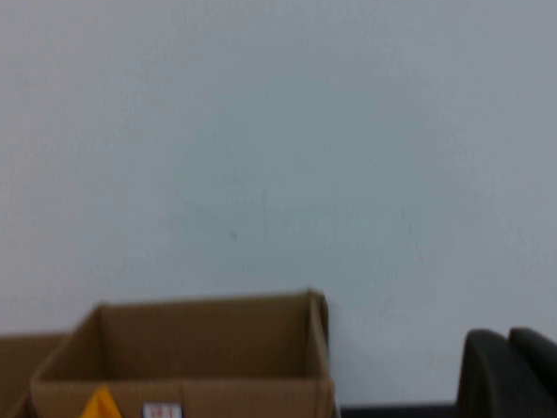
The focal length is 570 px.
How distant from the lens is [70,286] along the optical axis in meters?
0.71

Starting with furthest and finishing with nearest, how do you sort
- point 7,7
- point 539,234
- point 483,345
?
point 539,234 > point 7,7 > point 483,345

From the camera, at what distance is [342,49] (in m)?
0.64

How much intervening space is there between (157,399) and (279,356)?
240 millimetres

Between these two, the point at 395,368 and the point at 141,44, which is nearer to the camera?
the point at 141,44

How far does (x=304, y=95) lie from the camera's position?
65.7cm

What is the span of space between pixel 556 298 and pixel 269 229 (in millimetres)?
380

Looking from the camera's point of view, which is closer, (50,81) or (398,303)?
(50,81)

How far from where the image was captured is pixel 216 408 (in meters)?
0.54

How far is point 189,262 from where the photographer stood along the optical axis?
0.71m

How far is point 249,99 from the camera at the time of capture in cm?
65.7

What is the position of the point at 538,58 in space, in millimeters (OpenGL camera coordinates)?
(292, 168, -649)

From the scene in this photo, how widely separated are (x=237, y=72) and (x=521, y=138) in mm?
340

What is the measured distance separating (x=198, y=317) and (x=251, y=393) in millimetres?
209

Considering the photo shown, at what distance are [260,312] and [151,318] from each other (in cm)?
13.8

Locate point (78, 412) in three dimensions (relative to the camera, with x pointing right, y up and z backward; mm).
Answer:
(-190, -194, -545)

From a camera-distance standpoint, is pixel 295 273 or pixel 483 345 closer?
pixel 483 345

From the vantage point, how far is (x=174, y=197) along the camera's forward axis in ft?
2.25

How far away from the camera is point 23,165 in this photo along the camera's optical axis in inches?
26.36

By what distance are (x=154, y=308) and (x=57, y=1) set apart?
37.0 centimetres

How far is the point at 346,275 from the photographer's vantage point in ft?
2.37

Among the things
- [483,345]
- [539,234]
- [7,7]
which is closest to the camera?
[483,345]

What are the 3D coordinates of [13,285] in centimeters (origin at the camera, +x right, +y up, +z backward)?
(-32.9, -9.5, -71.2)
